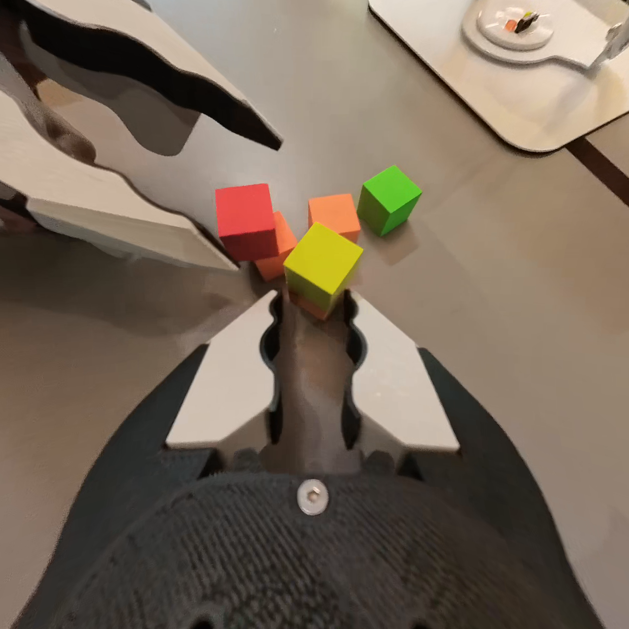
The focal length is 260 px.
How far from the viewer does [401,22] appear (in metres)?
0.23

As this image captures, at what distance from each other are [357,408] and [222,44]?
31.3 centimetres

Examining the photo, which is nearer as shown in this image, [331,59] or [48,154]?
[48,154]

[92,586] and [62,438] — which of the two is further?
[62,438]

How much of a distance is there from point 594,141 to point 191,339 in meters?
0.32

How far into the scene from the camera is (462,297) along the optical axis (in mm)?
162

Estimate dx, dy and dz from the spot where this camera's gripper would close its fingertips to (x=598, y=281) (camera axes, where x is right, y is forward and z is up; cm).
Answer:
(17.8, 1.3, 0.6)

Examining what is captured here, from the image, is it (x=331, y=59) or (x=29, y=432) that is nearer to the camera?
(x=29, y=432)

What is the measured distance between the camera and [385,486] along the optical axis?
0.168 ft

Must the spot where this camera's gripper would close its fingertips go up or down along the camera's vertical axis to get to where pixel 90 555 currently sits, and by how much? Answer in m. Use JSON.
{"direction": "down", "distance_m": 0.056}

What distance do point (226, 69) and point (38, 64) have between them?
0.15m

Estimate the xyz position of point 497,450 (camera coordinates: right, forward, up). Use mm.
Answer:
(43, 62, -32)

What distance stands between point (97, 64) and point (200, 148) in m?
0.09

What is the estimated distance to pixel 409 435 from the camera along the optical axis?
64 mm

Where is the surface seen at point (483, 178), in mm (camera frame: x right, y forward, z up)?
(121, 189, 97)

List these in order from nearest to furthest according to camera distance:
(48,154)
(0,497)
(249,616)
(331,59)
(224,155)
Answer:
(249,616) → (48,154) → (0,497) → (224,155) → (331,59)

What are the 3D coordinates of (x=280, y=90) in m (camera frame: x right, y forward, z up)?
(-0.027, 0.212, 0.180)

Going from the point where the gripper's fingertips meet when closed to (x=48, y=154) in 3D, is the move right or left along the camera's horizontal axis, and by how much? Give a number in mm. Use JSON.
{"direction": "left", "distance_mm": 81}

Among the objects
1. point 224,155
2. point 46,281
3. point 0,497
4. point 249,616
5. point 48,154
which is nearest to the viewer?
point 249,616

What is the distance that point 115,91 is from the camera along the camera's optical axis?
118 millimetres

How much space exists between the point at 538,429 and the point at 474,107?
0.23 metres

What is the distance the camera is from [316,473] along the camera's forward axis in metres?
0.13

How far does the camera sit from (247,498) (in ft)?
0.16

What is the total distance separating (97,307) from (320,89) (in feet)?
0.75

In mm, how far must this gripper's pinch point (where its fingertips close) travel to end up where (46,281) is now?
165

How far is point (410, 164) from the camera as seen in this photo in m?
0.19

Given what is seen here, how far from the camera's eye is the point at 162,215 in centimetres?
9.3
